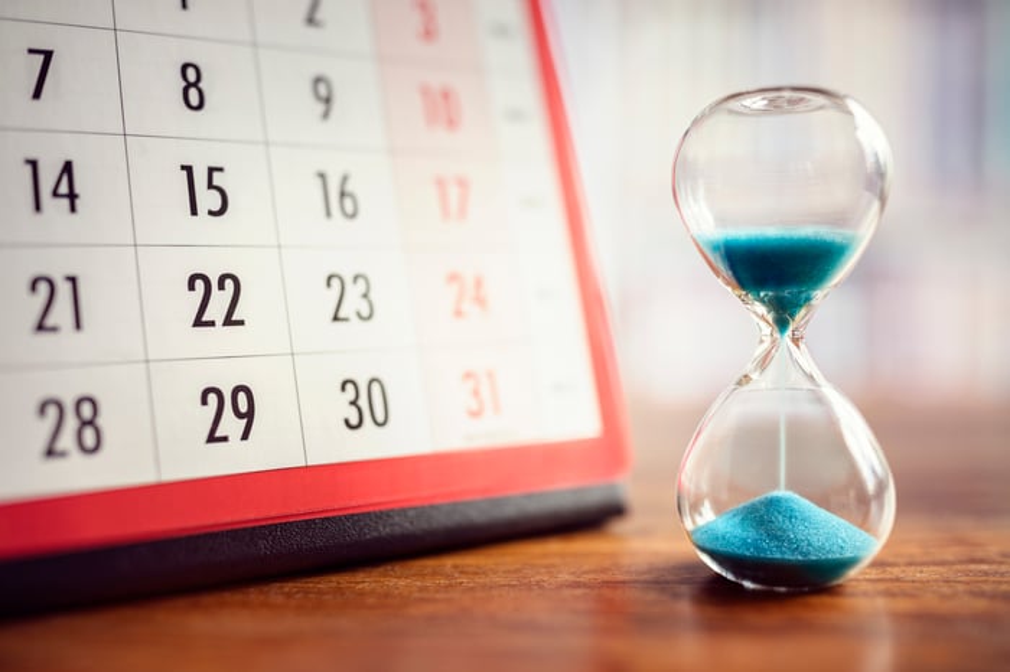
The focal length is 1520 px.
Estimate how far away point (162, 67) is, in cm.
30.0
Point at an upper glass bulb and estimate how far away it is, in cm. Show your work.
Position in the image: (781, 195)
Edge pixels: (769, 325), (792, 88)
Apparent size = √((792 − 769)² + (325 − 88)²) = 238 px
Real size ≈ 4.5 cm
Depth = focal length × real size / apparent size = 1520 × 4.5 / 238 = 28.7 cm
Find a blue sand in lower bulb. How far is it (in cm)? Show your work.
Position in the image: (784, 542)
Edge pixels: (691, 535), (876, 548)
Apparent size = √((876 − 691)² + (548 − 535)²) = 185 px
Real size ≈ 3.5 cm
Depth = focal length × real size / apparent size = 1520 × 3.5 / 185 = 28.8 cm
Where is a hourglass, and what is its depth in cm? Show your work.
Position in the image: (782, 408)
Edge pixels: (778, 88), (787, 590)
Apparent size = √((787 − 778)² + (590 − 88)²) = 502 px
Real size ≈ 9.6 cm
Depth = focal length × real size / apparent size = 1520 × 9.6 / 502 = 29.1 cm
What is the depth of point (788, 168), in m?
0.289
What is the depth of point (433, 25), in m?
0.346
